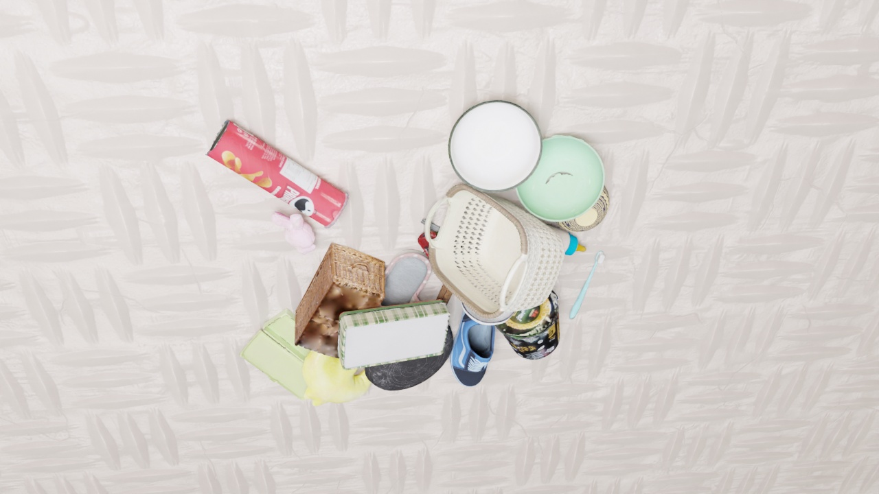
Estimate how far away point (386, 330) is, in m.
1.144
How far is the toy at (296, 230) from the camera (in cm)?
112.5
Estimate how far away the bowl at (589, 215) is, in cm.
116.3
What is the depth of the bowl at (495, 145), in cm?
105.2
